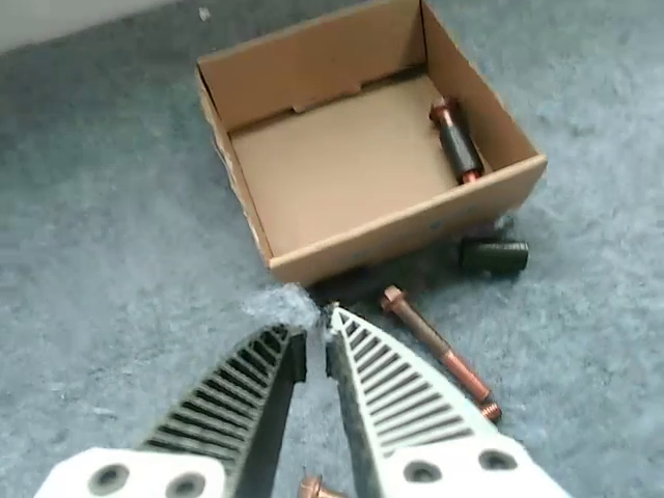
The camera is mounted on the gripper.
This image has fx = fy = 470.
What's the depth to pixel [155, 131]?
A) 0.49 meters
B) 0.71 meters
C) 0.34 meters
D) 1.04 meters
C
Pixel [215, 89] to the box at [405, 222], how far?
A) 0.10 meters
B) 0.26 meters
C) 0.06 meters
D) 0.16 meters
D
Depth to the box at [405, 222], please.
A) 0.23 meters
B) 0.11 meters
A
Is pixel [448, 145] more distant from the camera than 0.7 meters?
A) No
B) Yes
A
